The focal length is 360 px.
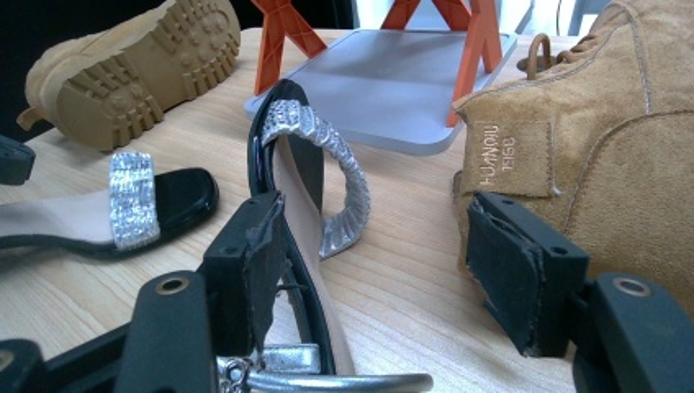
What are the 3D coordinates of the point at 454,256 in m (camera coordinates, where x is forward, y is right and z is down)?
(0.219, 0.067, 0.037)

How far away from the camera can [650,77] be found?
0.162m

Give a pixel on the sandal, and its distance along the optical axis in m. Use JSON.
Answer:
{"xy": [316, 164], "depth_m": 0.246}

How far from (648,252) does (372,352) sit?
0.415 ft

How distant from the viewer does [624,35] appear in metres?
0.198

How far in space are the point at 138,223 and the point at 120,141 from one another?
0.648ft

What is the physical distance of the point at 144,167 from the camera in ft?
0.948

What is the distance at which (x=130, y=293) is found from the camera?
24.1cm

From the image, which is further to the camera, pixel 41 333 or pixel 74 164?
pixel 74 164

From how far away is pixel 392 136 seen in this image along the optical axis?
30.9 cm

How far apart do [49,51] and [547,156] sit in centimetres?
55.4

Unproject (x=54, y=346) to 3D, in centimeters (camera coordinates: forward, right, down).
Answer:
(22.0, -18.1, 9.4)

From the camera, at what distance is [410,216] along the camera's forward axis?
249mm

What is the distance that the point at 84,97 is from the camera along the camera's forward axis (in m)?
0.363

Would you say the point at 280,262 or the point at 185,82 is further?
the point at 185,82

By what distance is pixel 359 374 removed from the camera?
17.7cm

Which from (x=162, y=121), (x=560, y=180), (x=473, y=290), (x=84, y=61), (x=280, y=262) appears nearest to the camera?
(x=280, y=262)

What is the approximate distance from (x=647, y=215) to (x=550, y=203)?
0.032 meters
